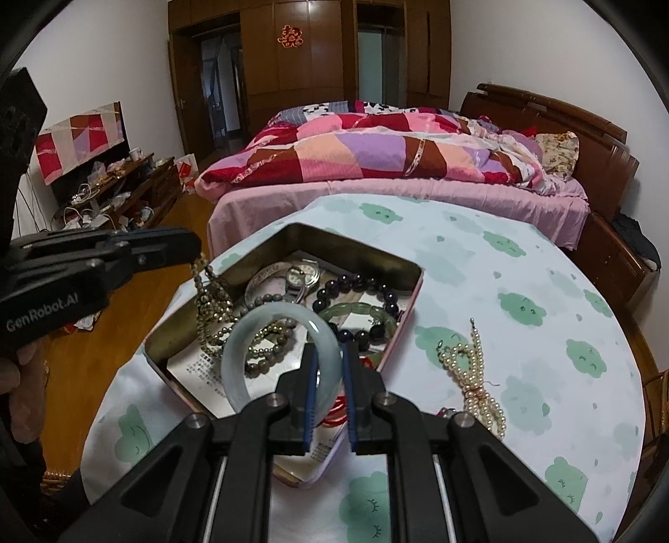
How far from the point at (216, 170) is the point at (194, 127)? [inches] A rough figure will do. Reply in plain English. The point at (194, 127) and the point at (216, 170) are 116 inches apart.
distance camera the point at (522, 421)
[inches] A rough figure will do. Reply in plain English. From the lens, the point at (522, 421) is about 6 inches away.
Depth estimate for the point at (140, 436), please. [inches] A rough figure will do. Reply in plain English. The camera is separated from the point at (140, 436) by 5 inches.
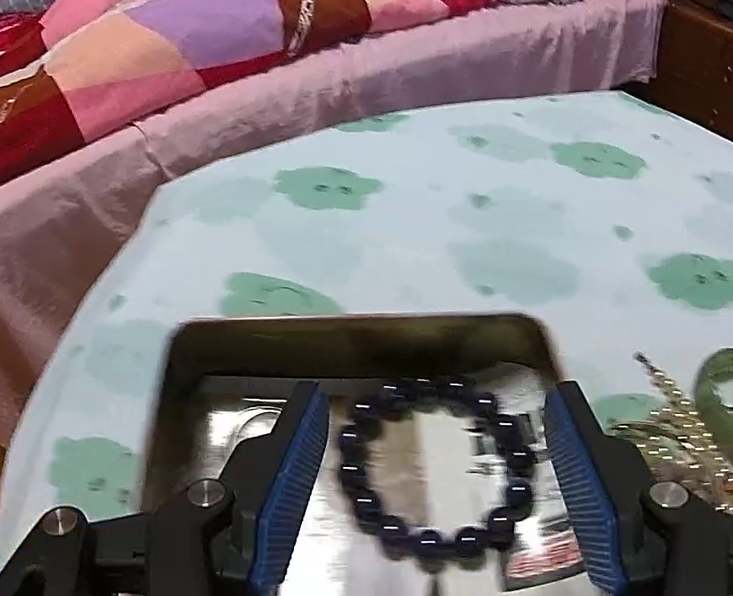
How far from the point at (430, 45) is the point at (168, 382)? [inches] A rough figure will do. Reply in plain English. The point at (168, 382) and the point at (430, 45) are 35 inches apart.
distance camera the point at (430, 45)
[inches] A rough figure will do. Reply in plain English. From the lens, the point at (430, 45) is about 36 inches away.
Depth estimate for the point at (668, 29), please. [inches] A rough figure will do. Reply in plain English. The camera is separated from the point at (668, 29) by 49 inches.
